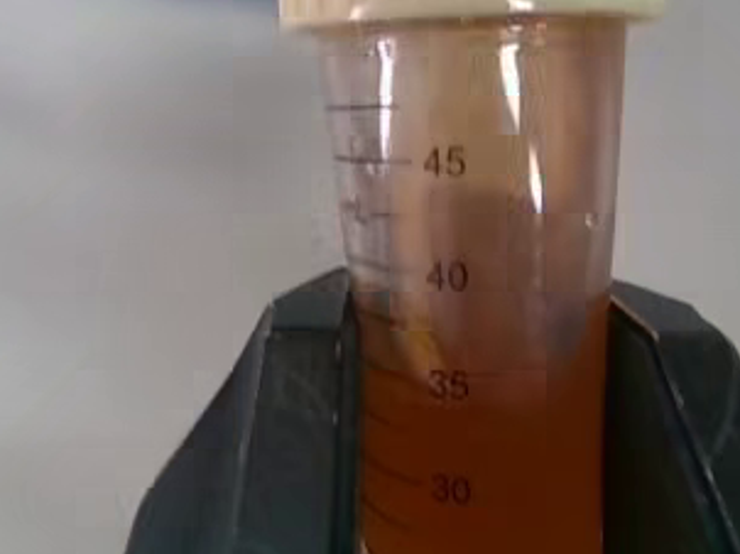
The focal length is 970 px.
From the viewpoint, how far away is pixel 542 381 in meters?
0.083

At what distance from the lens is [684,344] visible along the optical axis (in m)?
0.078

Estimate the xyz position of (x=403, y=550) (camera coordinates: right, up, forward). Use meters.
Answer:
(0.003, -0.025, 0.089)

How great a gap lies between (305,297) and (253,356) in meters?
0.012

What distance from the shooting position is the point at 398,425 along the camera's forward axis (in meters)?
0.086

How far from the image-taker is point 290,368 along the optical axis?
0.253ft

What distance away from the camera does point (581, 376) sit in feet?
0.275

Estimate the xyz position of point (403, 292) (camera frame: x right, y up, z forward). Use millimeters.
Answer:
(3, -1, 83)

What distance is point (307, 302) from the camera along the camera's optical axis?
0.089m

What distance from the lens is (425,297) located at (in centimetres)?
8.2

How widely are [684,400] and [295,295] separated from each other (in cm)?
3.7

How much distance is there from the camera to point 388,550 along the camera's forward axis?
90mm

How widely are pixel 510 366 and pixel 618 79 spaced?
1.02 inches

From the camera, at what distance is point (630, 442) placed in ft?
0.262

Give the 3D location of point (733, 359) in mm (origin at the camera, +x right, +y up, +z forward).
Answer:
(29, -7, 77)

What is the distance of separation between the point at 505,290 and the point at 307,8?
2.8cm
